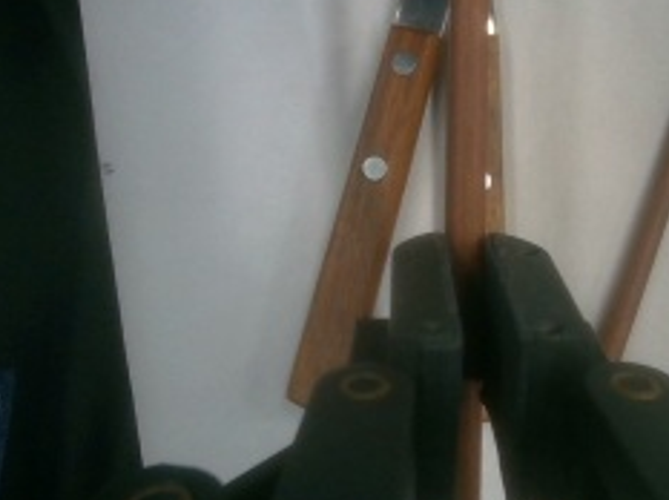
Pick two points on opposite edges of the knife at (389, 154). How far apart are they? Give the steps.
Real span ≈ 1.3 cm
Endpoints: (358, 146), (410, 160)
Apparent span = √((410 - 358)² + (160 - 146)²) = 54 px
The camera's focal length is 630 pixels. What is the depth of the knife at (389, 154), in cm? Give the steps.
Distance from the camera = focal length · real span / apparent span = 630 · 1.3 / 54 = 15.2 cm
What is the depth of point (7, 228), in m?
0.173
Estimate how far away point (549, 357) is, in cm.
7.2
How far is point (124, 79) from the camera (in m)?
0.159
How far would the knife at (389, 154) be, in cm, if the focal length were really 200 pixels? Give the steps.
Distance from the camera = focal length · real span / apparent span = 200 · 1.3 / 54 = 4.8 cm
